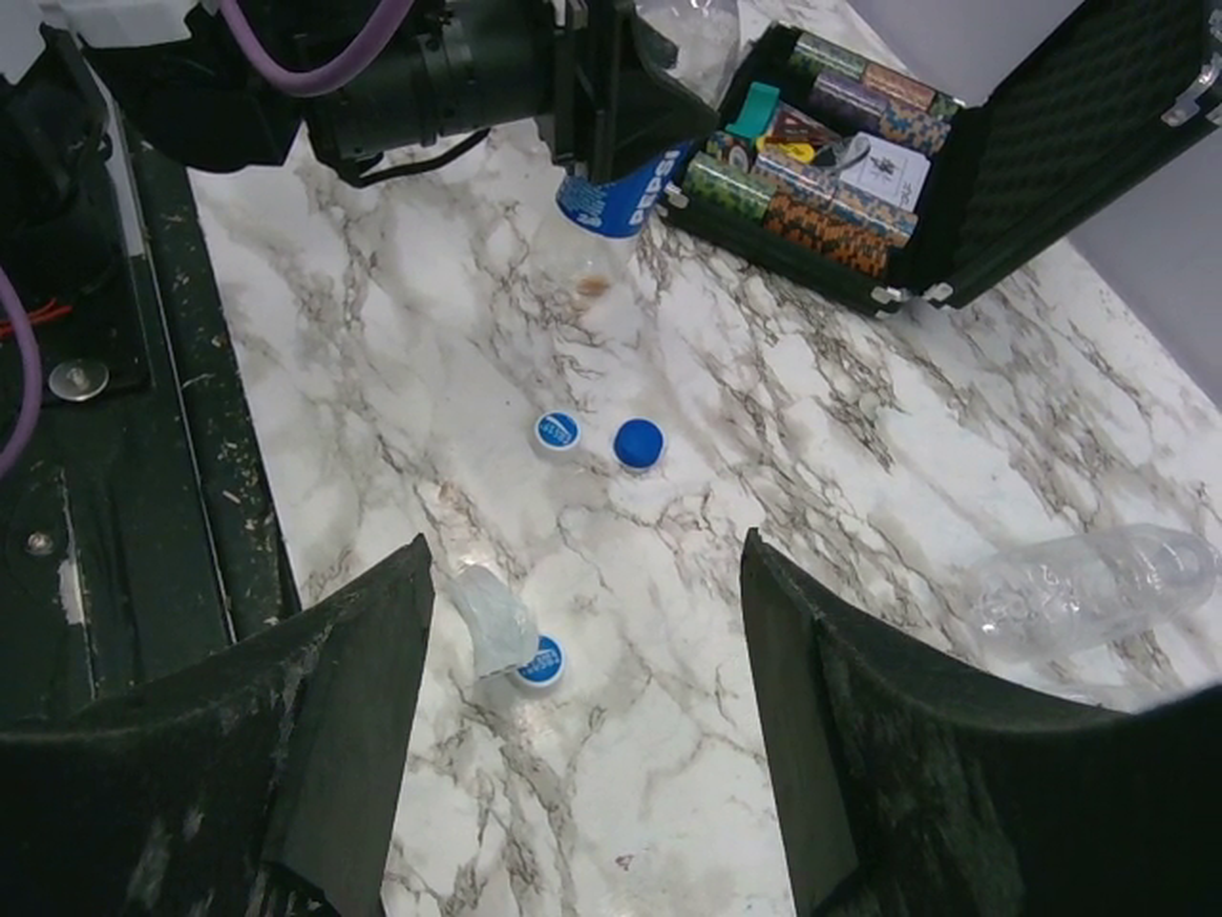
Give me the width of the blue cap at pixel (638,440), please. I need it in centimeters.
3.1cm.

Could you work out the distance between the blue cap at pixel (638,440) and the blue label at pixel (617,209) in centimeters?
13.9cm.

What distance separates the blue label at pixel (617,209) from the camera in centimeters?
44.4cm.

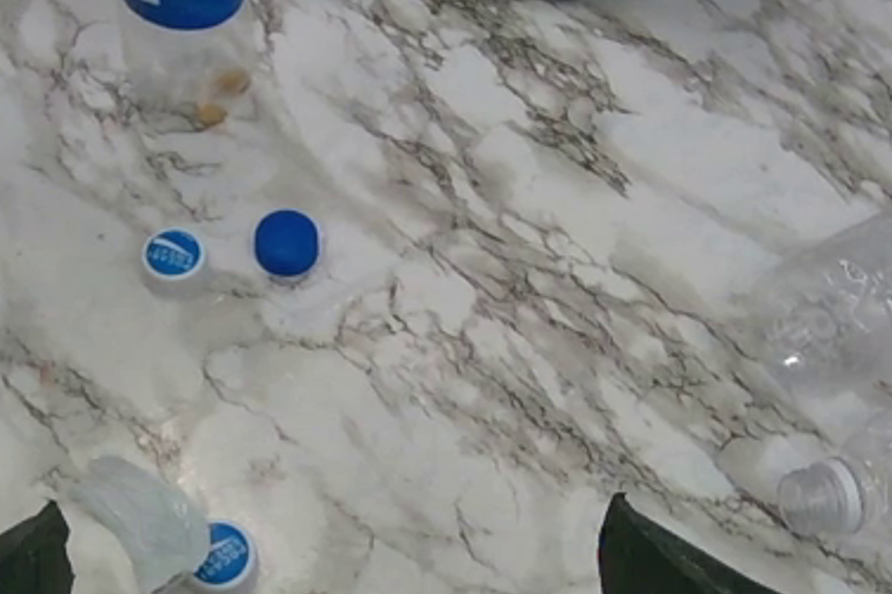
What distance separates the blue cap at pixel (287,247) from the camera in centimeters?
42.7cm.

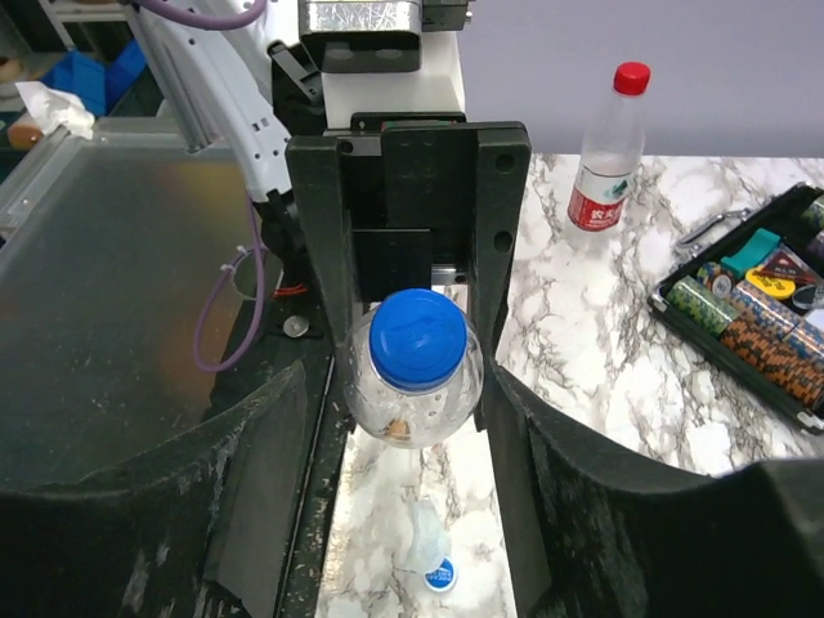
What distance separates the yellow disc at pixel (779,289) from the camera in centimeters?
56.2cm.

